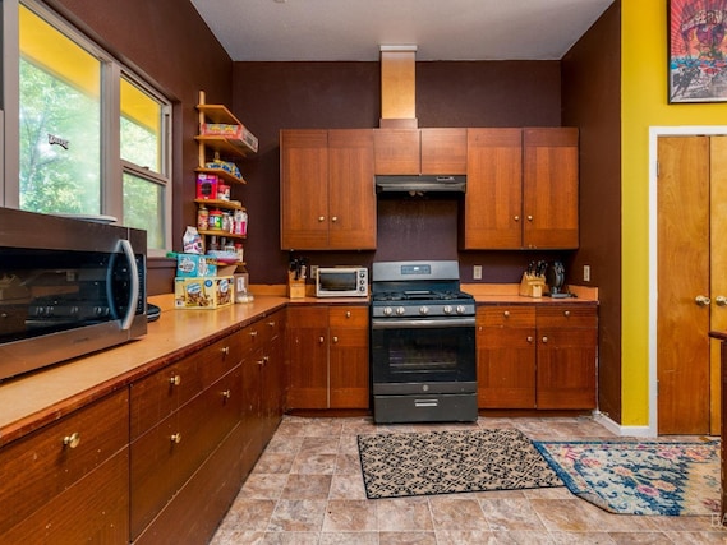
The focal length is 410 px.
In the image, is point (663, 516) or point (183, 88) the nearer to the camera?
point (663, 516)

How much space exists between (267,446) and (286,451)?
0.49 feet

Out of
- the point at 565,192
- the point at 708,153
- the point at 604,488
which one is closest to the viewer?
the point at 604,488

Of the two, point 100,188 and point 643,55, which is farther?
point 643,55

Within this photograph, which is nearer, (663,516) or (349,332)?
(663,516)

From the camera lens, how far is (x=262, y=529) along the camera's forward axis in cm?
184

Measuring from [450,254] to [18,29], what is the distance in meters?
3.04

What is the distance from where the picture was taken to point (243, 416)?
6.99 feet

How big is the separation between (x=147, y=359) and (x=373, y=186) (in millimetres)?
2375

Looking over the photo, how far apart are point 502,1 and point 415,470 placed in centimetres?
313

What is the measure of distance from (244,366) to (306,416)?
4.00 feet

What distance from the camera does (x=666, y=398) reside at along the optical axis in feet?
8.92

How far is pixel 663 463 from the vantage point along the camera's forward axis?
2.35m

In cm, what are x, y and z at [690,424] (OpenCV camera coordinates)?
(220, 102, 271)

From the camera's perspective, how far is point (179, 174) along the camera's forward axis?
9.25 feet

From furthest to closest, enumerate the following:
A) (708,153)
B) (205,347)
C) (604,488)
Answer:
(708,153), (604,488), (205,347)

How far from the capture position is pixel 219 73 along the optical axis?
3388 millimetres

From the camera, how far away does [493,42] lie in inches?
133

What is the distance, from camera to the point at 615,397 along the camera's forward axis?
9.27 ft

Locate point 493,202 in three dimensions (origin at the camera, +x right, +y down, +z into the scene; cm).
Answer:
(106, -57, 332)

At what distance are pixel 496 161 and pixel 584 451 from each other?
7.13 feet

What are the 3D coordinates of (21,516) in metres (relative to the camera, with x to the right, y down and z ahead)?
(-0.65, 0.46, 0.79)

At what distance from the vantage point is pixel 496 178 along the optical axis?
330 cm
